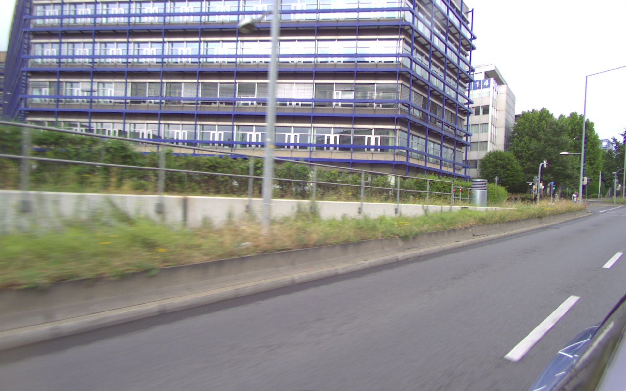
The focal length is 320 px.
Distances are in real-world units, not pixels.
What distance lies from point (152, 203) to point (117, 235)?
137 cm

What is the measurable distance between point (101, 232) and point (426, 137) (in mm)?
29601

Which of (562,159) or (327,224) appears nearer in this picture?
(327,224)

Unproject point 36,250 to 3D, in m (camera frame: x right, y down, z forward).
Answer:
(-3.62, 0.76, 4.31)

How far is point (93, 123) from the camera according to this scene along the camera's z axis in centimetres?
3356

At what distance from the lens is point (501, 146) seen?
208 ft

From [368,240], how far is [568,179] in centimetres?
6107

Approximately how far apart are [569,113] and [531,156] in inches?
453

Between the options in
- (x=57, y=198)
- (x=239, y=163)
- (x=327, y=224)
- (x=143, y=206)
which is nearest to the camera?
(x=57, y=198)

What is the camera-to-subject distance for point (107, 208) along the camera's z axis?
584 centimetres

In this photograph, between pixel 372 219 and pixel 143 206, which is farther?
pixel 372 219

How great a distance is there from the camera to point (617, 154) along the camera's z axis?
72082 mm

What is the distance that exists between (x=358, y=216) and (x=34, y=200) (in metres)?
7.75

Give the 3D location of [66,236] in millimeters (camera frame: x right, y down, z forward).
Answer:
(-3290, 582, 4391)

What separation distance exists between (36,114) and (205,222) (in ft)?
122

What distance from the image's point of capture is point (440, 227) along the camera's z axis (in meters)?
9.88

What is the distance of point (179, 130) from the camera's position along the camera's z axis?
3062cm

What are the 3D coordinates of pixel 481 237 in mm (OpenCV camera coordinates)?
(5559, 1412, 10441)

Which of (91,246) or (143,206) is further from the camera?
(143,206)

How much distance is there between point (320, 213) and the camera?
919 centimetres

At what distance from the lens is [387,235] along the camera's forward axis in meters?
7.99

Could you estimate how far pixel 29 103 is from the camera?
1335 inches

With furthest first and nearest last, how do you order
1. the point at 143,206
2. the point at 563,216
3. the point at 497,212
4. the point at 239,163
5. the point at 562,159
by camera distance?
the point at 562,159
the point at 563,216
the point at 497,212
the point at 239,163
the point at 143,206
